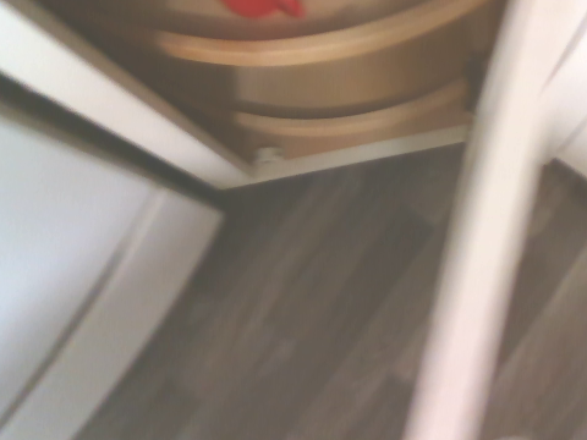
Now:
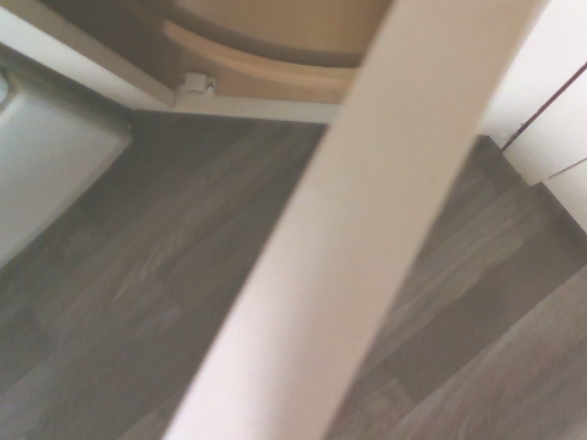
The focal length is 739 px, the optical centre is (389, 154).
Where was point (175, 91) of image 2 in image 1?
[252, 165]
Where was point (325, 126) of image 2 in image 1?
[371, 162]
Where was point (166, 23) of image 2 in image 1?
[238, 114]
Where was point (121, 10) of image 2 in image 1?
[196, 114]
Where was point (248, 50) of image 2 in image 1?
[302, 117]
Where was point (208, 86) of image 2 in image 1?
[275, 155]
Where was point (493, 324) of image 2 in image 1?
[548, 283]
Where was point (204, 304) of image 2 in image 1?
[313, 333]
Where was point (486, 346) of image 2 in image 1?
[548, 302]
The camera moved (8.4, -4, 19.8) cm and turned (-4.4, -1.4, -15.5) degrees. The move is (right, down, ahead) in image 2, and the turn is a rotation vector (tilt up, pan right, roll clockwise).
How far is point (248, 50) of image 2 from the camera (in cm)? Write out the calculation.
In image 1: (302, 117)
Lens distortion: small
Corrected for the turn = (302, 117) rotated by (4.4, 1.4, 15.5) degrees = (340, 41)
Shift in x = 340 - 248 = 92 px
Pixels from centre = 340 - 389 = -49 px
Depth = (focal length × move right - pixels from centre × move ahead) / shift = (739 × 8.4 - (-49) × 19.8) / 92 = (6207.6 - (-970.2)) / 92 = 7177.8 / 92 = 78.0 cm
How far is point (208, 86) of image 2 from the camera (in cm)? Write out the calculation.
In image 1: (275, 155)
Lens distortion: small
Corrected for the turn = (275, 155) rotated by (4.4, 1.4, 15.5) degrees = (304, 71)
Shift in x = 304 - 208 = 96 px
Pixels from centre = 304 - 389 = -85 px
Depth = (focal length × move right - pixels from centre × move ahead) / shift = (739 × 8.4 - (-85) × 19.8) / 96 = (6207.6 - (-1683)) / 96 = 7890.6 / 96 = 82.2 cm
